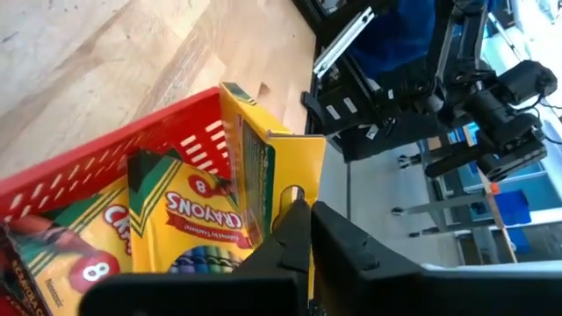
distance camera the spot at (23, 33)
A. 0.08 m
B. 0.16 m
B

Is the spot at (375, 148) or is the spot at (407, 206) the farther one from the camera?
A. the spot at (375, 148)
B. the spot at (407, 206)
B

Please verify whether the lens is less than 2.4 m from the spot at (536, 205).
A. No
B. Yes
A

farther from camera: the spot at (18, 244) or the spot at (445, 206)?
A. the spot at (445, 206)
B. the spot at (18, 244)
A

